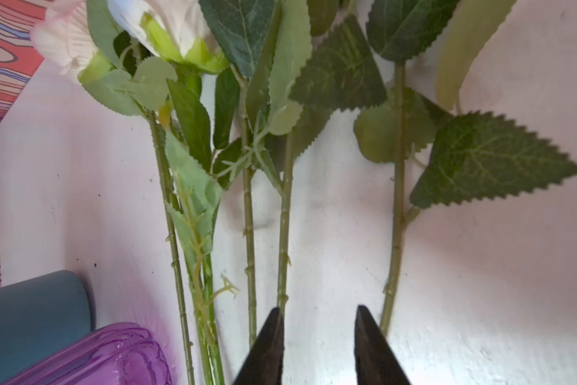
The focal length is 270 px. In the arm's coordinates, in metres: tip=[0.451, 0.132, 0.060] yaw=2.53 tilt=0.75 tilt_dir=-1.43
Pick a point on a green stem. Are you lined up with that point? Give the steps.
Green stem: pixel (291, 136)
Where the gripper would land if lowered straight down: (358, 282)
Offset right in the image ≈ -0.019 m
Offset up in the image ≈ 0.065 m
Image right, in the arm's axes = (cos(yaw), sin(yaw)) = (cos(2.53), sin(2.53)) = (-0.819, 0.574)
Image up, in the arm's axes = (-sin(yaw), cos(yaw)) = (-0.574, -0.819)
Move = offset right × image right + offset up × image up = -0.019 × (-0.819, 0.574) + 0.065 × (-0.574, -0.819) = (-0.022, -0.064) m
Goal = tip + move = (0.451, 0.132) + (-0.022, -0.064) = (0.429, 0.068) m
Distance to move = √((-0.022)² + (-0.064)²) = 0.068 m
Lined up (within 0.02 m)? 0.068 ≥ 0.02, so no
